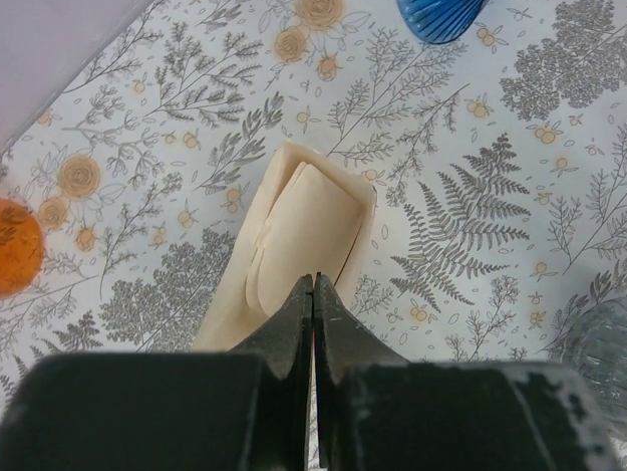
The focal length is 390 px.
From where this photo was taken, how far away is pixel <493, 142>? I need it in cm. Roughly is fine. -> 33 centimeters.
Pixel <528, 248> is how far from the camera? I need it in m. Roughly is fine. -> 0.32 meters.
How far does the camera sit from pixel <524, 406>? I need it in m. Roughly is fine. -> 0.03 meters.
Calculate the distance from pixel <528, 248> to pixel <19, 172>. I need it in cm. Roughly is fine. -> 45 centimeters.
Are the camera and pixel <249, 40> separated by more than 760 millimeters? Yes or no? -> No.
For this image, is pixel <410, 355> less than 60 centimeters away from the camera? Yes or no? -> Yes.
